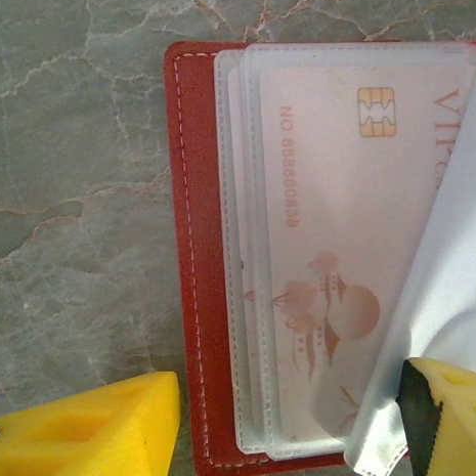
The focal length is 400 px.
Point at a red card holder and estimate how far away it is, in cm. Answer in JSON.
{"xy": [189, 60], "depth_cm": 9.5}
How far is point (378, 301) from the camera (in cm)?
9.4
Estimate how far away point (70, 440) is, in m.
0.071
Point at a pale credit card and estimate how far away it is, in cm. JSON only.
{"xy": [360, 138], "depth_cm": 9.2}
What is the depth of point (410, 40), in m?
0.105
